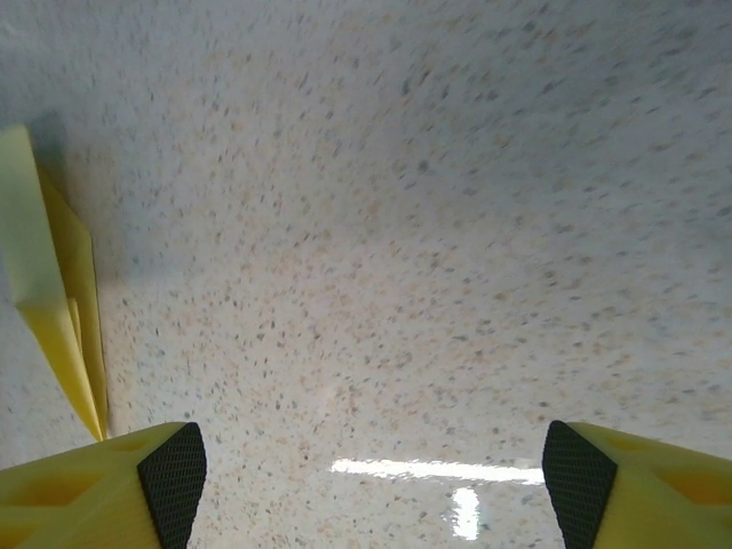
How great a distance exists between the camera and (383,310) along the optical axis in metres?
0.19

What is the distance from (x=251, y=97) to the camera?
0.679ft

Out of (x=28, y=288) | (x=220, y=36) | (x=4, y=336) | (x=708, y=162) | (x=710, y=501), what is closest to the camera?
(x=710, y=501)

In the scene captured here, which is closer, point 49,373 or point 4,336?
point 49,373

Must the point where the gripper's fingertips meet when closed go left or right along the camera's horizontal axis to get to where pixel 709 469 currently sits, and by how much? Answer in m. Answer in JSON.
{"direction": "right", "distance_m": 0.052}

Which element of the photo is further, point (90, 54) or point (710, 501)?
point (90, 54)

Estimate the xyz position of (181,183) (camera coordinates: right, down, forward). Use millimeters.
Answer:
(-96, -49, 230)

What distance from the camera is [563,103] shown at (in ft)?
0.50

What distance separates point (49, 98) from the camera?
27.0cm

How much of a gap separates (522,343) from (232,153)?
156mm

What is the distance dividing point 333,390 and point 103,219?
0.17 metres

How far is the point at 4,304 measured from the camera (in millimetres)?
311

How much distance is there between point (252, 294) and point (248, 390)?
4.9 cm

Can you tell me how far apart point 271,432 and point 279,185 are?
11.9 centimetres

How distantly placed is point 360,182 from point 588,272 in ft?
0.31

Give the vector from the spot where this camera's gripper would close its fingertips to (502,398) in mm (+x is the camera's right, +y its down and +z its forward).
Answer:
(50, 11, 77)

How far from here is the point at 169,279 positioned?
23.9 centimetres

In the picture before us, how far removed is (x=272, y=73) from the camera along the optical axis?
0.20 metres

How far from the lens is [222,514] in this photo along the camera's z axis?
237 millimetres

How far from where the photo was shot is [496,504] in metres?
0.17

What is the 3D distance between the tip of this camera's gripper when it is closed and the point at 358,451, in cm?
11.3

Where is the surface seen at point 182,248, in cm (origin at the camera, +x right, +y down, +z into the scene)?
(-9.7, -1.6, 23.4)

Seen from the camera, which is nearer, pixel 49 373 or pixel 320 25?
pixel 320 25

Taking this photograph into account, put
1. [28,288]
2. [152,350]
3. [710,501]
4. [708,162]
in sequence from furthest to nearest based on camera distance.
[28,288] > [152,350] > [708,162] > [710,501]

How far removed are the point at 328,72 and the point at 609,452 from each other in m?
0.17

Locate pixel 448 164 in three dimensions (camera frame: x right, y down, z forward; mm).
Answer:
(31, -44, 171)

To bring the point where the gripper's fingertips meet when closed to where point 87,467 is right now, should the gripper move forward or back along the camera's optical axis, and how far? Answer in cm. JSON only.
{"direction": "back", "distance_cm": 2.2}
